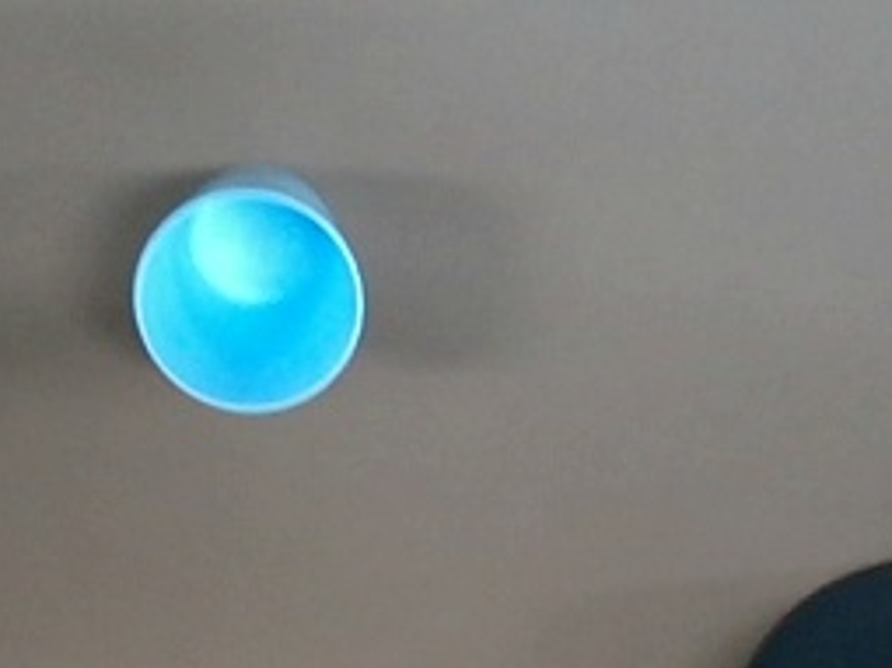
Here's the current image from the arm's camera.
### For the sky-blue cup at (x=250, y=278), is its width over 130 mm? (yes/no)
no

### So how far away from us is the sky-blue cup at (x=250, y=278) in this picture? Measure in millimeters.
528 mm

